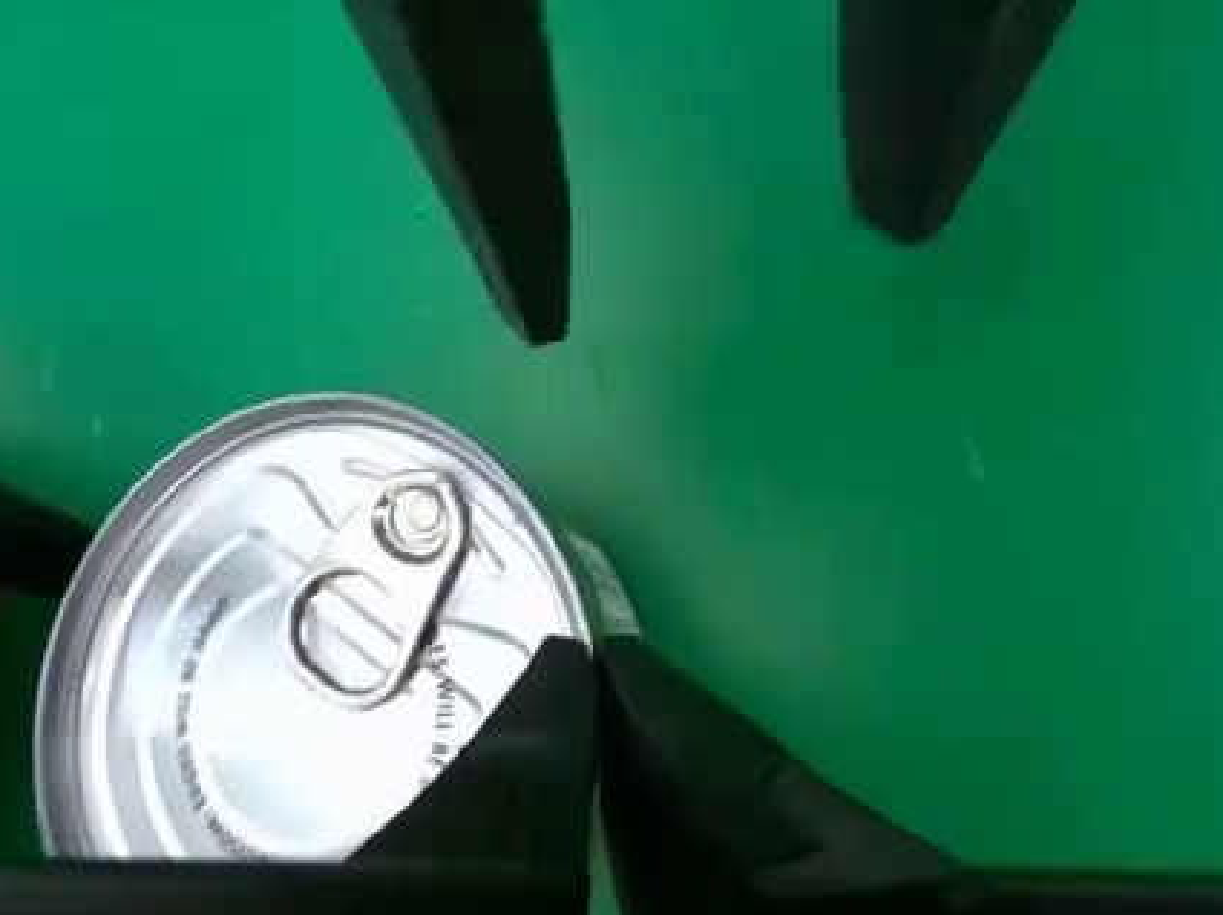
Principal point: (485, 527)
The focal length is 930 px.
Report the vector from the camera to the pull-tab as three numbers in m, with axes x forward, y left, z up. (0.116, 0.011, -0.002)
